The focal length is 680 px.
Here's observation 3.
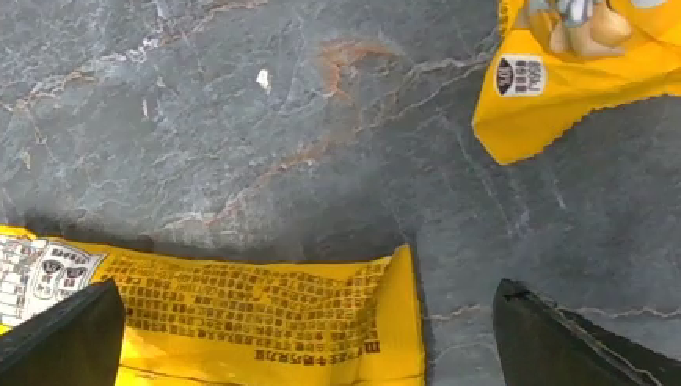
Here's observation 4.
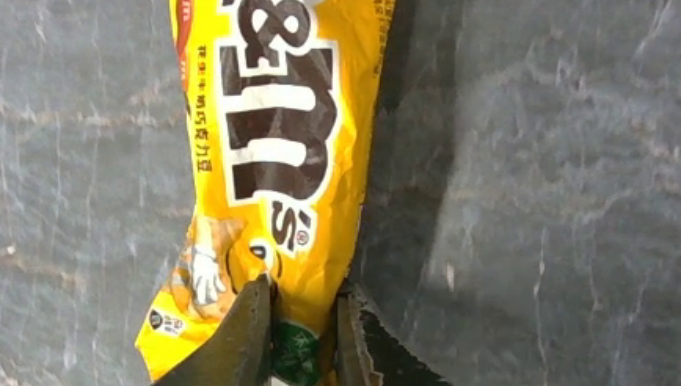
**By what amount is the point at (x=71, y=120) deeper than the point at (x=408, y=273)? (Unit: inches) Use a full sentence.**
How much farther the point at (x=71, y=120) is than the point at (x=408, y=273) from the camera: 1.8 inches.

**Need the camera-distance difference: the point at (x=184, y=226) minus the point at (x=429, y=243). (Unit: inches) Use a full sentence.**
The point at (x=184, y=226) sits deeper in the scene than the point at (x=429, y=243), by 1.1 inches.

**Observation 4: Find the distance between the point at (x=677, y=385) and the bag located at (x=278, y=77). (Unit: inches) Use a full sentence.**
The straight-line distance between the point at (x=677, y=385) and the bag located at (x=278, y=77) is 4.0 inches.

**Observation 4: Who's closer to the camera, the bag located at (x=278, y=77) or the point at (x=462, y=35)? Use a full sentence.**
The bag located at (x=278, y=77) and the point at (x=462, y=35) differ in depth, and the closer of them is the bag located at (x=278, y=77).

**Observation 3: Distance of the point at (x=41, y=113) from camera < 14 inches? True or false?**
true

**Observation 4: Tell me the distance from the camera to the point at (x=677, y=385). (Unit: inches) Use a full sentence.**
From the lens, the point at (x=677, y=385) is about 5.4 inches away.

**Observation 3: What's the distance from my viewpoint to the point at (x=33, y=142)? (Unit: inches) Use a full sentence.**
The distance between the lens and the point at (x=33, y=142) is 7.2 inches.

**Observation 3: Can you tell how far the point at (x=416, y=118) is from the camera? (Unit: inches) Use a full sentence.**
The image puts the point at (x=416, y=118) at a depth of 6.2 inches.

